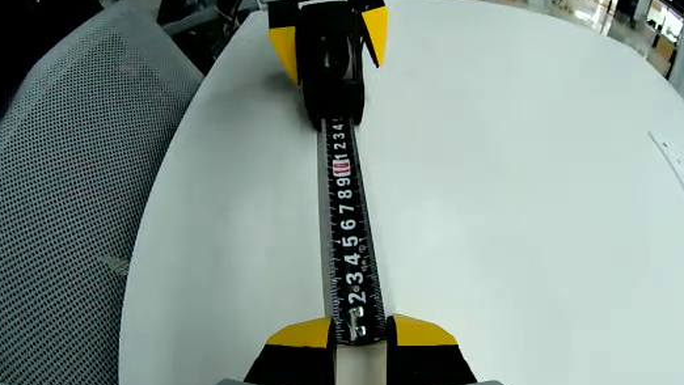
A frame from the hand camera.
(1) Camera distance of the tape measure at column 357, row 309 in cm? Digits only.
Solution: 11.8
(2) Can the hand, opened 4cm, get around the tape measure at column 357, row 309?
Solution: Yes
